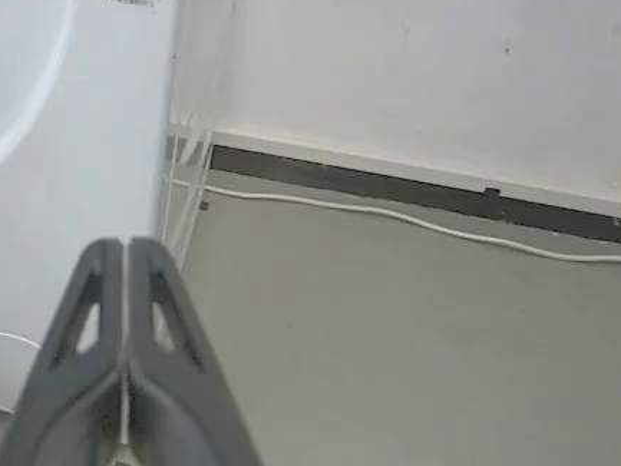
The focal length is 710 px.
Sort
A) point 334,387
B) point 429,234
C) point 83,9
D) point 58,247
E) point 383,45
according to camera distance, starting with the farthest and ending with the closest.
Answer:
point 429,234
point 383,45
point 334,387
point 58,247
point 83,9

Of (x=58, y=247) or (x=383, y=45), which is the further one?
(x=383, y=45)

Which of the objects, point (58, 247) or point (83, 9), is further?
point (58, 247)

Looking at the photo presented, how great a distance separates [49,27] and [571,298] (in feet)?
2.589

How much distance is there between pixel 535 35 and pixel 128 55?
2.193 ft

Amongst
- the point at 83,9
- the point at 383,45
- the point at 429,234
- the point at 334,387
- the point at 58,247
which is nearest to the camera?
the point at 83,9

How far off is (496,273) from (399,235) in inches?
5.10

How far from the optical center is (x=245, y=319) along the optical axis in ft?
2.792

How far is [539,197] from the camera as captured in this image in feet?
3.519

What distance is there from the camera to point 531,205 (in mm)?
1083

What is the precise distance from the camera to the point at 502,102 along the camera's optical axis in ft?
3.278

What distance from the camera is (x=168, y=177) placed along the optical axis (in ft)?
1.607

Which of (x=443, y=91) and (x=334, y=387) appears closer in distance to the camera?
(x=334, y=387)

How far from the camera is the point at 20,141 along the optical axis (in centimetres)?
44.6

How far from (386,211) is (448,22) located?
0.271m

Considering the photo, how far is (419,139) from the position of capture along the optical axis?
1032 mm

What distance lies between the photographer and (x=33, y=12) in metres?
0.411

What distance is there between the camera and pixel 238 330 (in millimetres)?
833

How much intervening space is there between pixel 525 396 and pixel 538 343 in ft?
0.308

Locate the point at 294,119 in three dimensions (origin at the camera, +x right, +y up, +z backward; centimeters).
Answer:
(-2.4, 16.0, -101.5)

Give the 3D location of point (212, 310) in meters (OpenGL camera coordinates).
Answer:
(-0.115, -0.092, -0.848)

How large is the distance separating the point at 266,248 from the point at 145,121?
0.536 m

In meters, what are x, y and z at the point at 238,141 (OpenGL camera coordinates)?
(-0.103, 0.135, -1.031)
